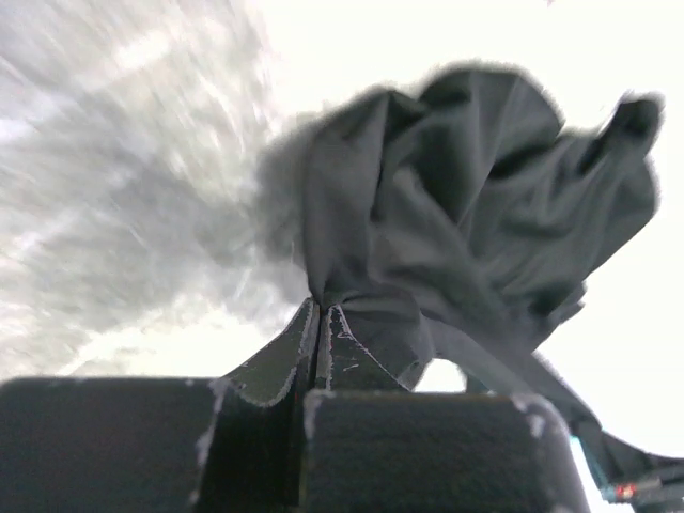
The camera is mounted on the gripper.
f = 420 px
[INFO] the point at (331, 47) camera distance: 0.194 meters
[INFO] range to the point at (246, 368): 0.086 meters
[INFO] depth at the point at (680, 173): 0.581 meters
